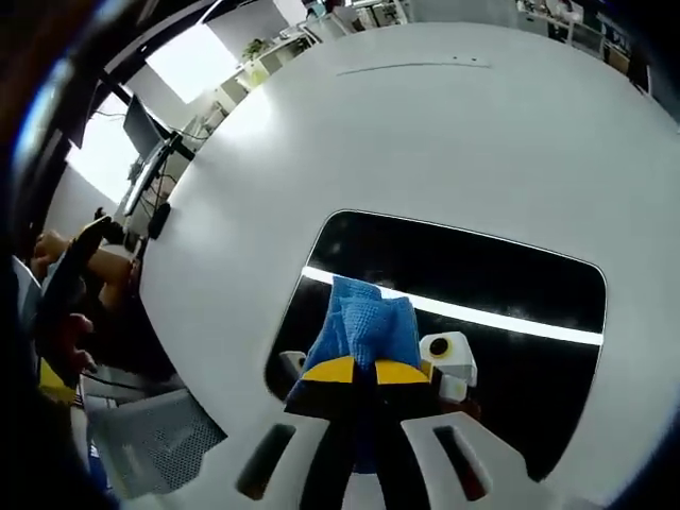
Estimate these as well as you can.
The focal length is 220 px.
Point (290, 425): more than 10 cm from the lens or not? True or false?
false
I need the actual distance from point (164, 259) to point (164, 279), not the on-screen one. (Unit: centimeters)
5.7 cm
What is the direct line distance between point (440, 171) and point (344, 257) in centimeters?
10.6 cm
